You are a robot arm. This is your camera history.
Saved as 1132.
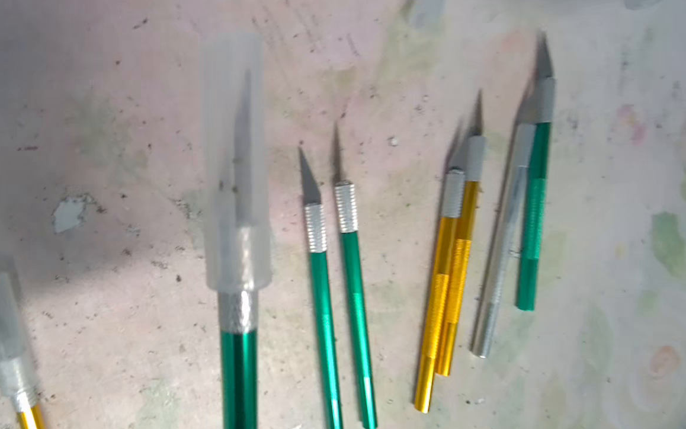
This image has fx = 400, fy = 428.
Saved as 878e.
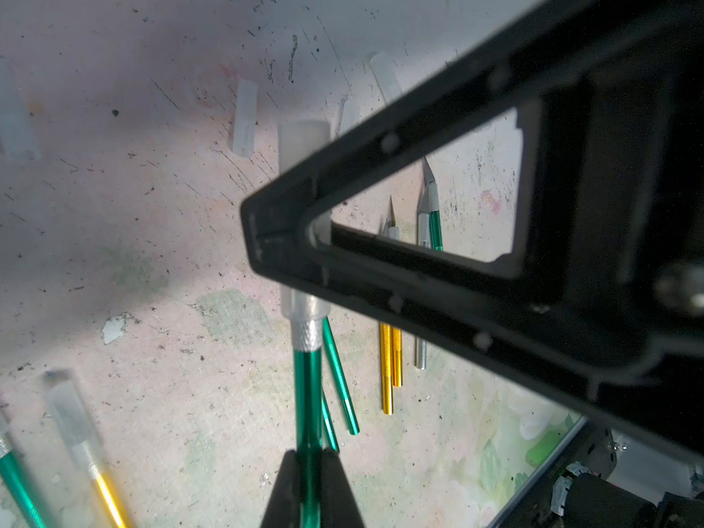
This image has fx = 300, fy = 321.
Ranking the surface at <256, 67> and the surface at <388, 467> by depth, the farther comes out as the surface at <388, 467>.
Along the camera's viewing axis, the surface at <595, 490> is 332 millimetres out.
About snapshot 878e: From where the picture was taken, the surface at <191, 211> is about 161 millimetres away.
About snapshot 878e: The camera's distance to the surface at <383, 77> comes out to 232 millimetres.
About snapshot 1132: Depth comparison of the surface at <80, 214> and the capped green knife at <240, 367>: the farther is the surface at <80, 214>.
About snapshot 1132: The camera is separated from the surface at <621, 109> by 271 millimetres.
